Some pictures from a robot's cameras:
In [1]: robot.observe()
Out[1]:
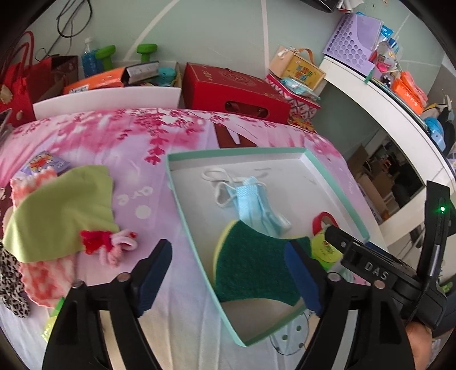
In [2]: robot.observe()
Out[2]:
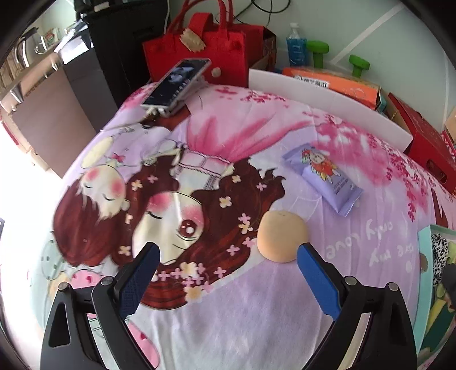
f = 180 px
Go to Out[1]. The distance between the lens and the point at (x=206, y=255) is 17.9 centimetres.
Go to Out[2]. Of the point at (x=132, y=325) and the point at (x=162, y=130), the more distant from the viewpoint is the point at (x=162, y=130).
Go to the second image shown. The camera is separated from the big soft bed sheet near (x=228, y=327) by 12.1 centimetres.
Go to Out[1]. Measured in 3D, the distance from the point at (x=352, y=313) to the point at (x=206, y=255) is 25.6 centimetres.
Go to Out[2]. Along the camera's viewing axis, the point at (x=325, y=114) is 26.8 centimetres out.
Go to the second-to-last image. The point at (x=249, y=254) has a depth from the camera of 14.4 centimetres.
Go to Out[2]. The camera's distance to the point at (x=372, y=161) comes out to 20.8 centimetres.
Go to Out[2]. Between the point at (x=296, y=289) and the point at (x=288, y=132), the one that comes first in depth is the point at (x=296, y=289).
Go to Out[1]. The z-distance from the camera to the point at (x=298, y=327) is 15.2 centimetres.
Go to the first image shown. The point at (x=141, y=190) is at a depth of 20.0 centimetres.
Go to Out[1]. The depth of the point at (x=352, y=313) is 17.7 centimetres.
